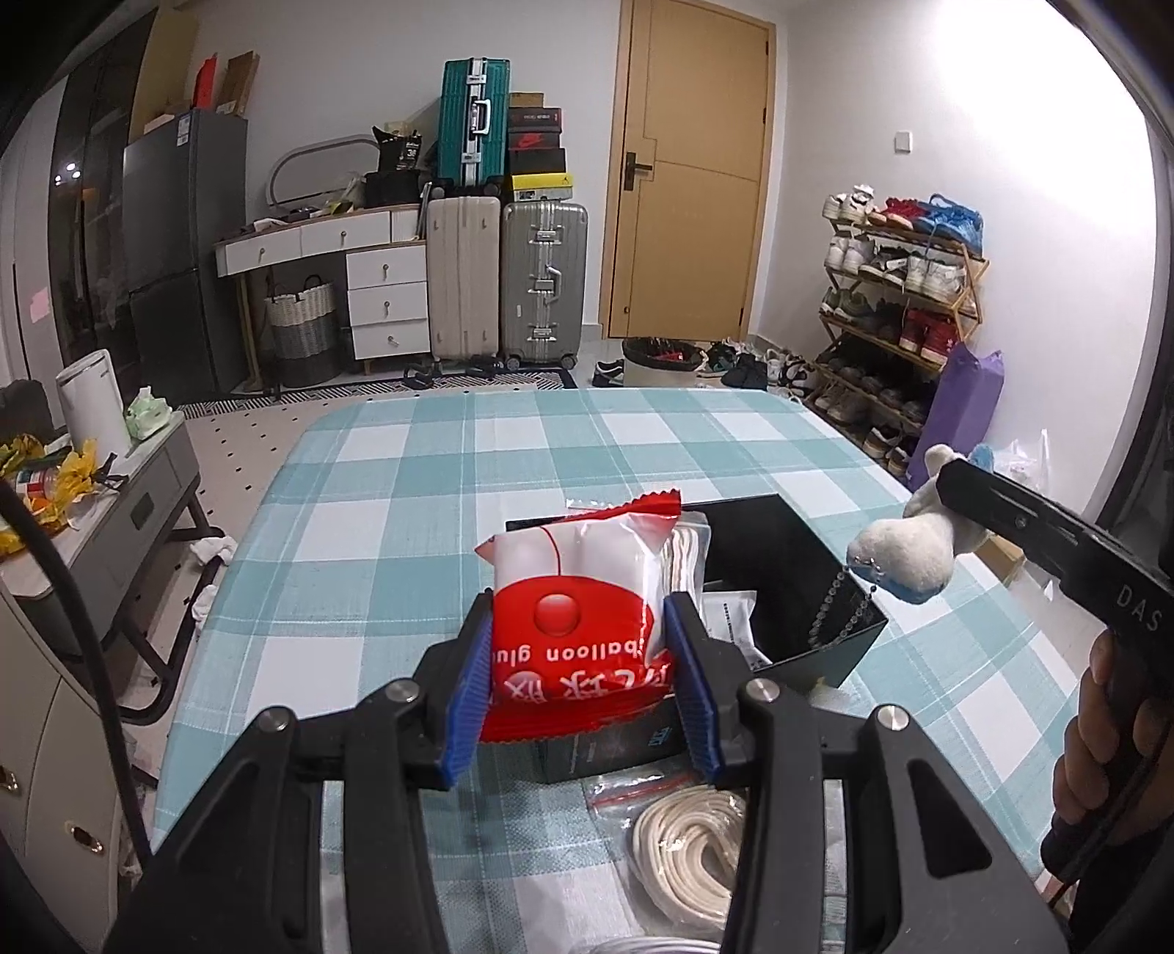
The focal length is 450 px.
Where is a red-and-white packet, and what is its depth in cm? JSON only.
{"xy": [580, 657], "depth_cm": 9.8}
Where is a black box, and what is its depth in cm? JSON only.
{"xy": [764, 548], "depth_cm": 28.7}
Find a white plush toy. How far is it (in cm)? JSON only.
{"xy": [907, 555], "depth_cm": 11.2}
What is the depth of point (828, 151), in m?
1.520
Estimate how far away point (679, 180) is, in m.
1.957
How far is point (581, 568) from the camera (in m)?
0.114
